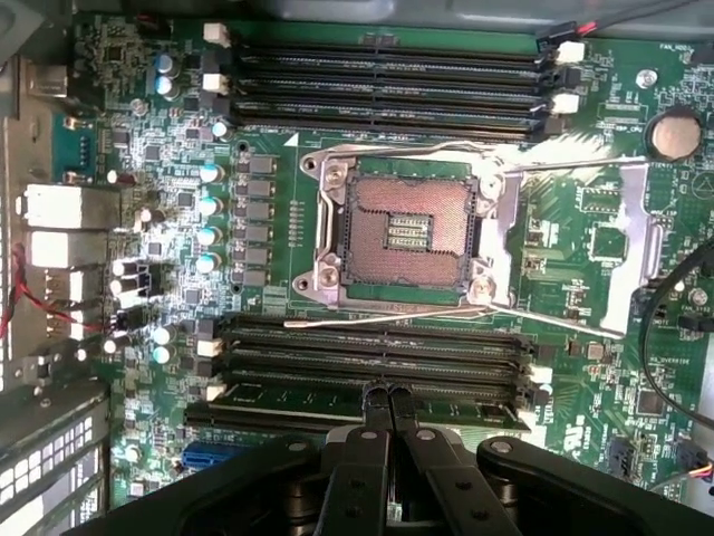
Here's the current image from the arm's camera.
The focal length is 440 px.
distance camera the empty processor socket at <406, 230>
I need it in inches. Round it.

Around 8 in

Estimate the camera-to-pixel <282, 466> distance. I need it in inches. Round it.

Around 4 in

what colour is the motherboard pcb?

The motherboard is green.

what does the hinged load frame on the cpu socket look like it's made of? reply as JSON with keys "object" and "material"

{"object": "cpu socket load frame", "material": "metal"}

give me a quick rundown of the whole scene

A computer motherboard is mounted in a case, seen from above, with memory slots on both sides of the processor socket. The socket is open with no chip in it, and its retention frame is swung to the right. A black gripper reaches in from the bottom edge, and the rear ports are along the left.

